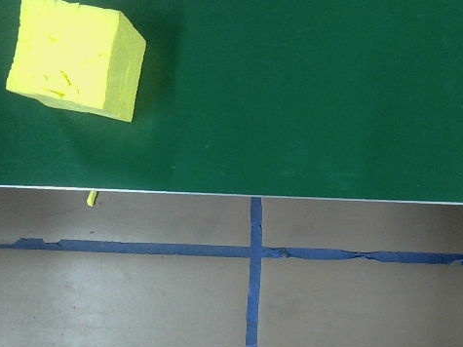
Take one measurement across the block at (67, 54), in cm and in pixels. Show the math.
Real size: about 7.8 cm
Endpoints: (15, 45), (141, 69)
Size in pixels = sqrt((141 - 15)^2 + (69 - 45)^2) = 128 px
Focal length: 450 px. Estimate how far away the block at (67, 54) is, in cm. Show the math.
Distance = focal length * real size / size in pixels = 450 * 7.8 / 128 = 27.4 cm
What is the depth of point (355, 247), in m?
0.403
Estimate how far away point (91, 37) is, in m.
0.269
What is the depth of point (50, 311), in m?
0.412
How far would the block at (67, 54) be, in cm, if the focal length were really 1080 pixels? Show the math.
Distance = focal length * real size / size in pixels = 1080 * 7.8 / 128 = 65.8 cm
